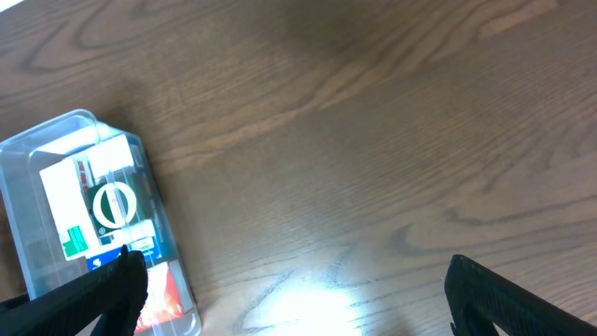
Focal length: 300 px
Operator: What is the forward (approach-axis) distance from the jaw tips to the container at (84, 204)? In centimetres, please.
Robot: 24.8 cm
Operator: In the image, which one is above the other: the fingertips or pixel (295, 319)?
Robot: the fingertips
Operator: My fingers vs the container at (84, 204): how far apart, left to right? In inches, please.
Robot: 10.5 in left
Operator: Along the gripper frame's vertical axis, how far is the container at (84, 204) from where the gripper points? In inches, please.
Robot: 5.1 in down
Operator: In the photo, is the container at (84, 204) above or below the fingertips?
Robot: above
